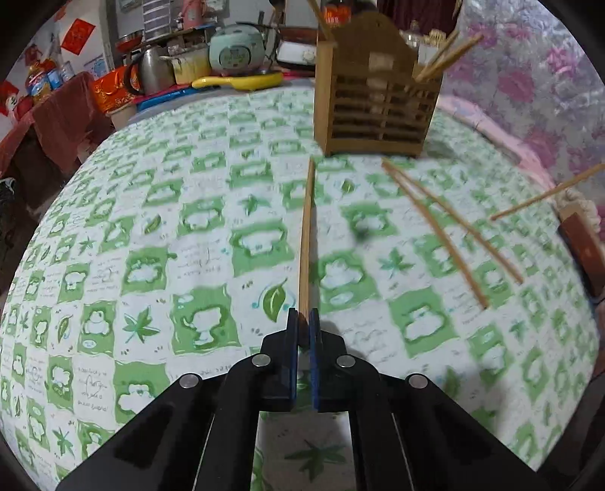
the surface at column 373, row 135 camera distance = 24.6 cm
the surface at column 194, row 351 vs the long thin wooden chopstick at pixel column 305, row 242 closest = the surface at column 194, row 351
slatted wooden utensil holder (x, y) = column 378, row 102
